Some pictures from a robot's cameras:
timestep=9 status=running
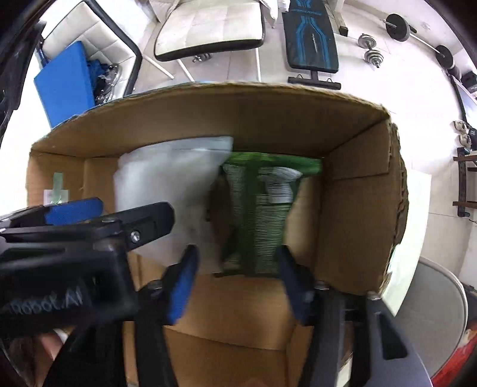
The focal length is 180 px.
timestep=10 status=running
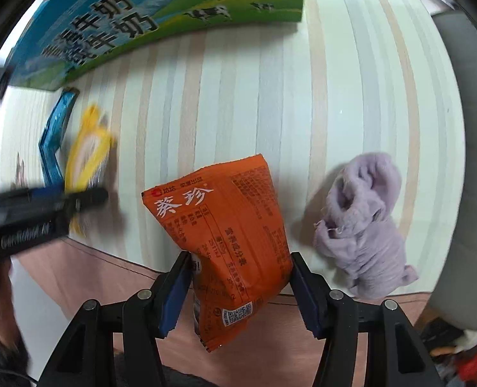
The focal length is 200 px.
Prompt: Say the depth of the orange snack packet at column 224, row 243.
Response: The camera is 7.9 cm from the orange snack packet at column 224, row 243.

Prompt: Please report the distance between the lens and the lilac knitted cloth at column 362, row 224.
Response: Roughly 12.2 cm.

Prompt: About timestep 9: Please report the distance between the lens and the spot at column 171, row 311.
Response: I'd say 6.8 cm.

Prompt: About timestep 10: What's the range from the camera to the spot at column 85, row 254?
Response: 20.7 cm.

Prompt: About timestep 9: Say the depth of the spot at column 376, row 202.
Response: That's 7.7 cm.

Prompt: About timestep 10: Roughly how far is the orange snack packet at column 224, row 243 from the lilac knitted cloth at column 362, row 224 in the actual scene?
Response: They're about 10.5 cm apart.

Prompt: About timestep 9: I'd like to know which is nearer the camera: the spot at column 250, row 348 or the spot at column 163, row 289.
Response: The nearer one is the spot at column 163, row 289.

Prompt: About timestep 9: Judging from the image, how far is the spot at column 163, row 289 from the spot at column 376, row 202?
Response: They're about 11.9 cm apart.

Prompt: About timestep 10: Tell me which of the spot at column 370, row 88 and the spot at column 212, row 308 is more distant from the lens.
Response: I think the spot at column 370, row 88.

